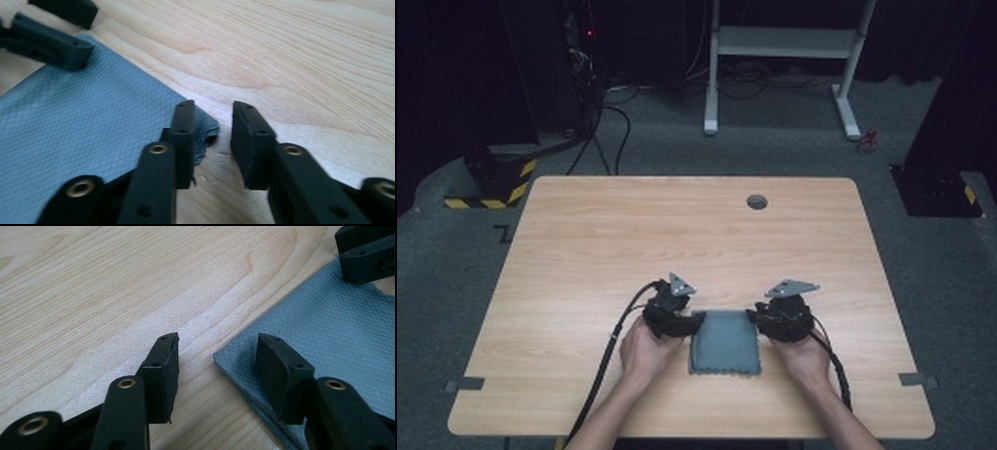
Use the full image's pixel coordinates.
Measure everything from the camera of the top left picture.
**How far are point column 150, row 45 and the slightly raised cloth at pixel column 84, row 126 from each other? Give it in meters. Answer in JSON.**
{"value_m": 0.076}

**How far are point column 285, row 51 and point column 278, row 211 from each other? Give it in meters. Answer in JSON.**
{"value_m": 0.107}

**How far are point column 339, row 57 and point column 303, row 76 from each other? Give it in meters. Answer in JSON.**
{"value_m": 0.030}

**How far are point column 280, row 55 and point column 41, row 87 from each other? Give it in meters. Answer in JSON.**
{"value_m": 0.160}

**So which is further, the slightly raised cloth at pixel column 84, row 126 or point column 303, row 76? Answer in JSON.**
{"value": "point column 303, row 76"}

